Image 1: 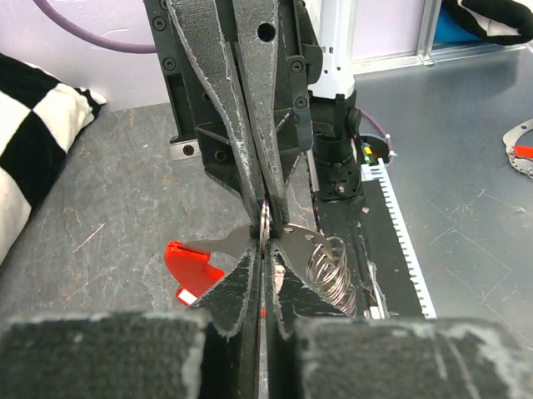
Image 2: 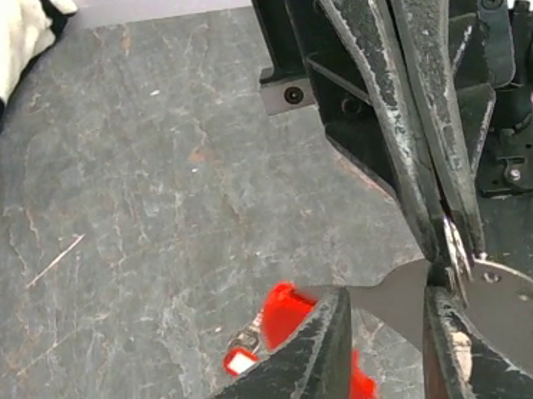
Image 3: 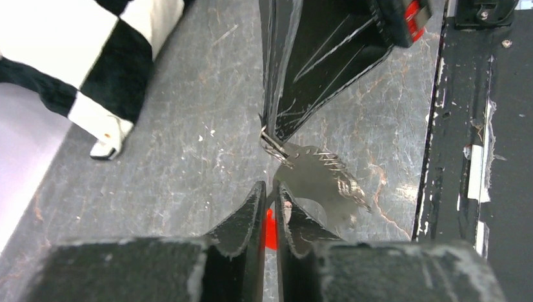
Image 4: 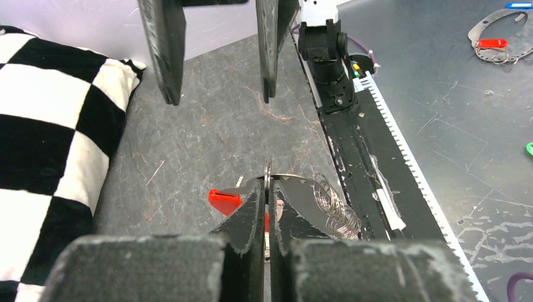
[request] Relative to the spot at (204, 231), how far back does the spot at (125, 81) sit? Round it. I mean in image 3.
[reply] About 0.08 m further away.
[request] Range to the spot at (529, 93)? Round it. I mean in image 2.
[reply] Looks like 0.54 m.
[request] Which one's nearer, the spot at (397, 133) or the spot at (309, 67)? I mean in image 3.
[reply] The spot at (309, 67).
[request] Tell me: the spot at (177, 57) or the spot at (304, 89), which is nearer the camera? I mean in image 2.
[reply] The spot at (304, 89) is closer.
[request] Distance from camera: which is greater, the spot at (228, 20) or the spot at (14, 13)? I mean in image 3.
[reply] The spot at (228, 20), it's more distant.
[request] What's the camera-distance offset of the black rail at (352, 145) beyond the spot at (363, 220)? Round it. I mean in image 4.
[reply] The black rail at (352, 145) is 0.07 m farther back.
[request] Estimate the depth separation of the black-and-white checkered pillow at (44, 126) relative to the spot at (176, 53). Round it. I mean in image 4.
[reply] Approximately 0.41 m.
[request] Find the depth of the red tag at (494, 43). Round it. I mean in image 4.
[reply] 0.53 m from the camera.
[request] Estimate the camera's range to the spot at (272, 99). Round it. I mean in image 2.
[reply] 0.20 m from the camera.
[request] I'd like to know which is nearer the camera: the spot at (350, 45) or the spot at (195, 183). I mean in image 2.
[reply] The spot at (350, 45).
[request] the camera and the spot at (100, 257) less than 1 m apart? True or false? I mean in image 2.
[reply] true
